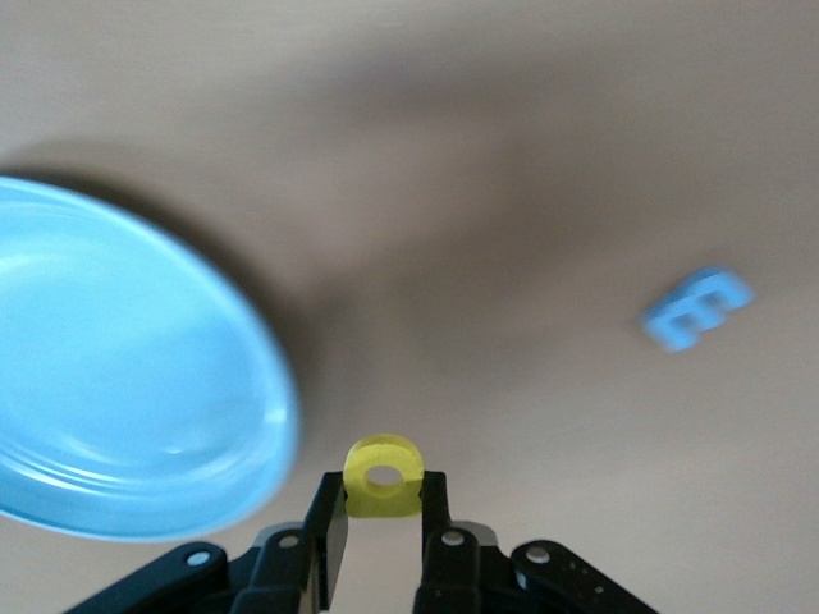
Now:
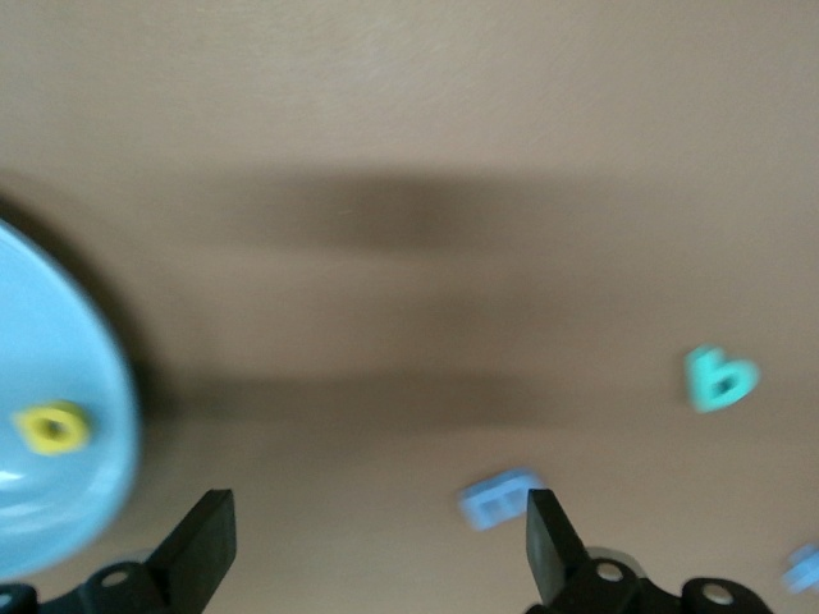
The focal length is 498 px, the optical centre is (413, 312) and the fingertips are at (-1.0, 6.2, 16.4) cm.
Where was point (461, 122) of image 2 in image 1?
out of view
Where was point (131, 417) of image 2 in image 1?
[276, 361]
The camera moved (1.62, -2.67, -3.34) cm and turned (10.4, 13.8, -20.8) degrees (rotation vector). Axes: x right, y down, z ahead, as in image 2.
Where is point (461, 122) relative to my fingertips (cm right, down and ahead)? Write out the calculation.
Match in image 1: out of view, so can't triangulate
Depth: about 19.7 cm
Right of the camera = (x - centre x) * depth / focal length = (461 - 413) * 19.7 / 498 = 1.9 cm
Down from the camera = (y - centre y) * depth / focal length = (122 - 312) * 19.7 / 498 = -7.5 cm
Offset = (right, down, depth) - fingertips = (1.9, -7.5, 19.7) - (-1.0, 6.2, 16.4) = (2.9, -13.7, 3.3) cm
Would closing now pinch that exact spot? no
